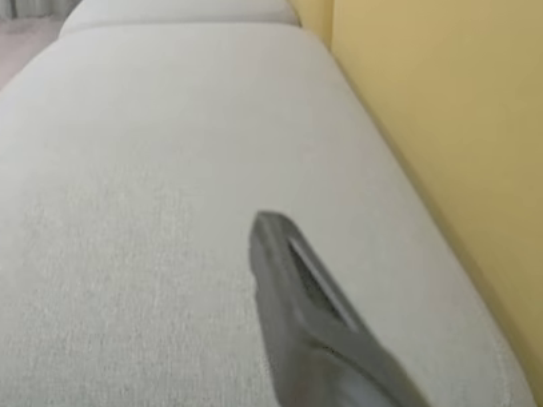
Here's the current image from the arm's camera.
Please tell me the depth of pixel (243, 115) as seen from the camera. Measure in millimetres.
791
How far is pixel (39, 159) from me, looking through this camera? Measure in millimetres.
642
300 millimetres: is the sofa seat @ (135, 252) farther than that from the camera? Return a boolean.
true
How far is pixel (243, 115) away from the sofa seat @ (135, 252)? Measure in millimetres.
336
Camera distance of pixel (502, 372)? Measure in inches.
18
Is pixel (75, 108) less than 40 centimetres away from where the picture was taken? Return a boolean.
false
